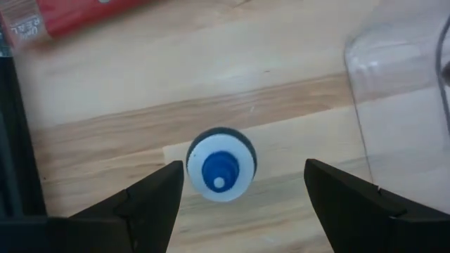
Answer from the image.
If you want to line up with the upright bottle at (x=221, y=165), is it a left or a right move? Format: JSON
=> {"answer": "left"}
